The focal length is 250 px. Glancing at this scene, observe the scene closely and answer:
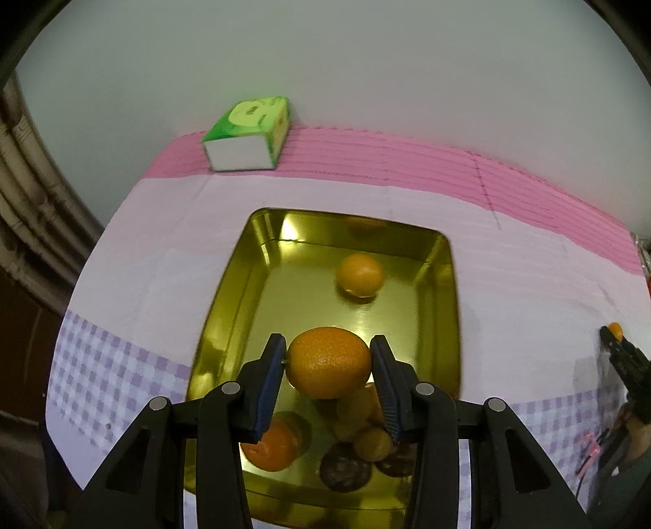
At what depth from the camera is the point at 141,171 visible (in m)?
0.479

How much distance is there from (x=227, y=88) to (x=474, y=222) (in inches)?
17.03

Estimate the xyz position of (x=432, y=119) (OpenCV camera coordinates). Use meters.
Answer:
(0.172, -0.251, 0.321)

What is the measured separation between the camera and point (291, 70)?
28.5 cm

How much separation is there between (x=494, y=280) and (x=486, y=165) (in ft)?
0.758

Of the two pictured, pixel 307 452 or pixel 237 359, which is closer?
pixel 307 452

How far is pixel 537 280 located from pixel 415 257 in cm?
17.6

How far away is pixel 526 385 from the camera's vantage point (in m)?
0.171

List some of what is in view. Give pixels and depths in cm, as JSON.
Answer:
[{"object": "gold tin tray", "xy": [260, 265], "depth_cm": 23.5}, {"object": "green tissue box", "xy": [248, 132], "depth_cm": 26.4}]

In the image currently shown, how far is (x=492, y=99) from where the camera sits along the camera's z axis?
0.252m

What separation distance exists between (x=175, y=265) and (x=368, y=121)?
13.86 inches

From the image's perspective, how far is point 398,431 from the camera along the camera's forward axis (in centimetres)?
6.3

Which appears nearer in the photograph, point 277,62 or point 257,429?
point 257,429

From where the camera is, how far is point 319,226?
8.71 inches

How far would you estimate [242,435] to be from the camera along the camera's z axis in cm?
6.3

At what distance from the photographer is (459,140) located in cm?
33.7

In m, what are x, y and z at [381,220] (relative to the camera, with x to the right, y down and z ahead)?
(0.046, -0.047, 0.205)

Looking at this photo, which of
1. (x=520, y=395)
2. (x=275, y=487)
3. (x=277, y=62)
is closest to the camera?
(x=275, y=487)
